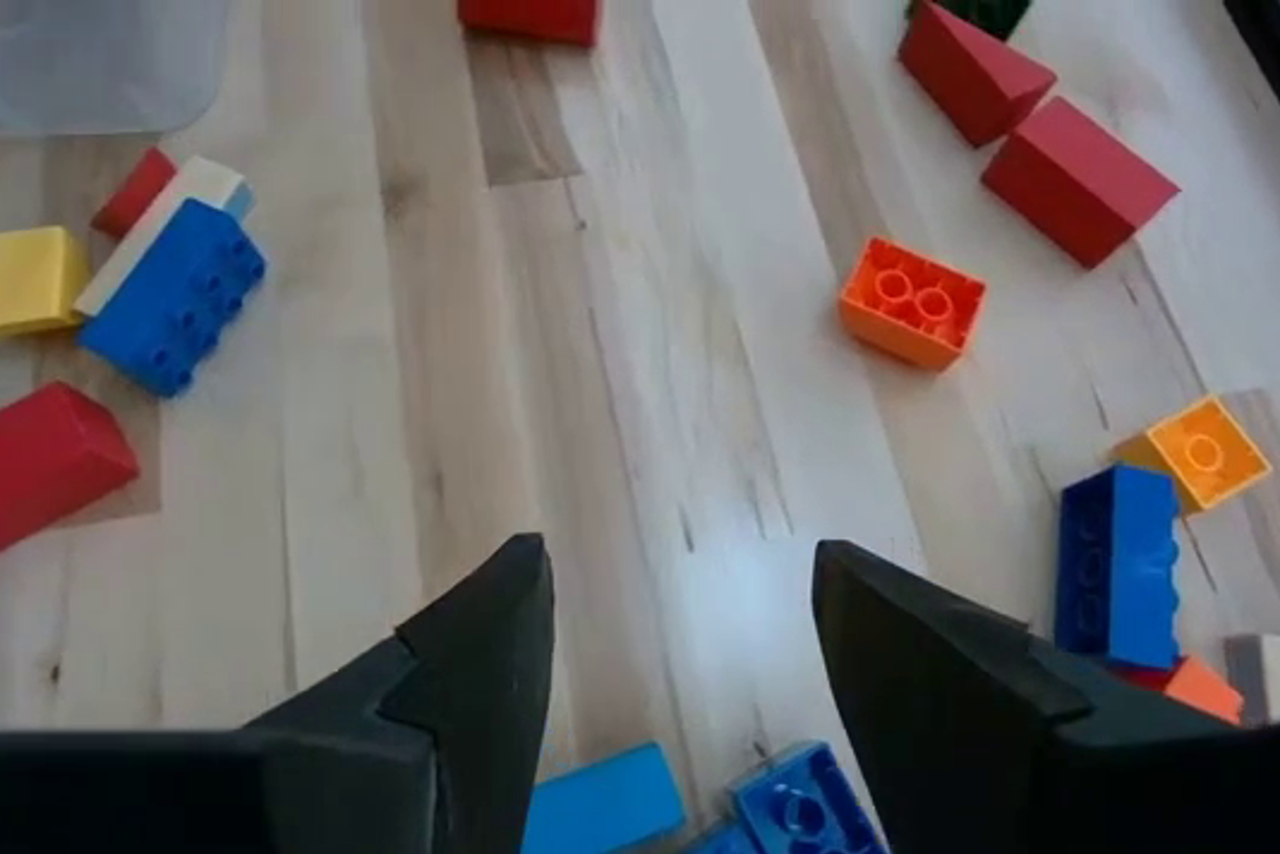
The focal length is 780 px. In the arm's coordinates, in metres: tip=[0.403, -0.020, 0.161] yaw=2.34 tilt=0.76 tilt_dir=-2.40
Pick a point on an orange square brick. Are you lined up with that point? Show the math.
Orange square brick: at (912, 303)
Where the gripper would land if lowered vertically: (637, 679)
Error right in the picture ≈ 0.101 m
Error up in the picture ≈ 0.130 m
Picture right, in the arm's axes = (cos(yaw), sin(yaw)) = (cos(2.34), sin(2.34)) = (-0.696, 0.718)
Picture up, in the arm's axes = (-sin(yaw), cos(yaw)) = (-0.718, -0.696)
Move = error right × picture right + error up × picture up = 0.101 × (-0.696, 0.718) + 0.130 × (-0.718, -0.696) = (-0.164, -0.018) m
Goal = tip + move = (0.403, -0.020) + (-0.164, -0.018) = (0.239, -0.038) m
Length of the move = √((-0.164)² + (-0.018)²) = 0.165 m
Lined up (within 0.02 m)? 0.165 ≥ 0.02, so no
